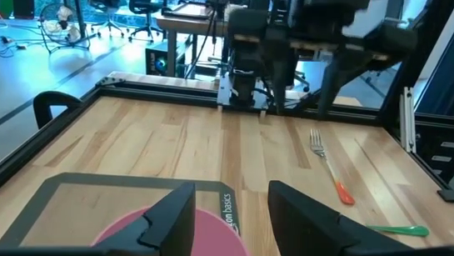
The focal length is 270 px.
Operator: To get the tool pointing straight at the orange handle @ 346,199, which way do I go and by how much?
Robot: Adjust 21 cm to the right and 17 cm down.
Operator: To get the tool pointing straight at the green handle @ 413,231, which way do I go and by how much?
Robot: Adjust 29 cm to the right and 19 cm down.
Operator: What's the along-axis gap between the gripper tips and the orange handle @ 346,199?
Robot: Around 29 cm forward.
